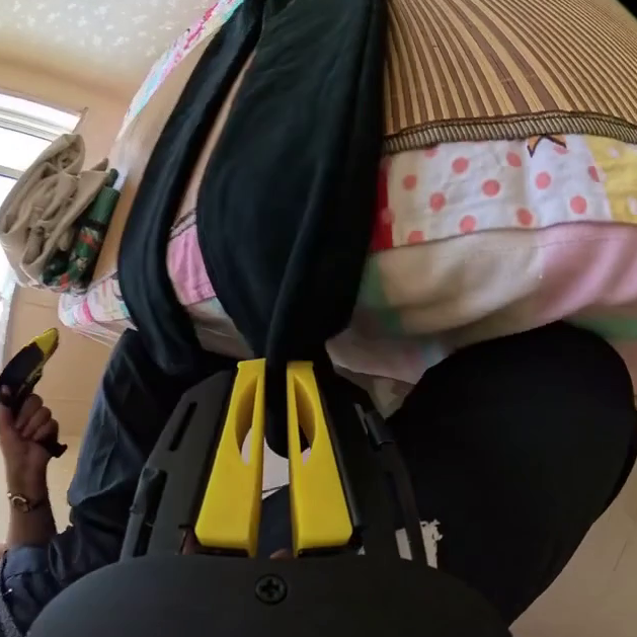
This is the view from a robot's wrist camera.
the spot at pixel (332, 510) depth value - 5.8 centimeters.
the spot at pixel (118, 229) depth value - 44.1 centimeters.
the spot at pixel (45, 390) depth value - 110.4 centimeters.
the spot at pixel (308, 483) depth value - 6.5 centimeters.
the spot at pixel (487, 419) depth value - 14.2 centimeters.
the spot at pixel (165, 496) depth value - 5.4 centimeters.
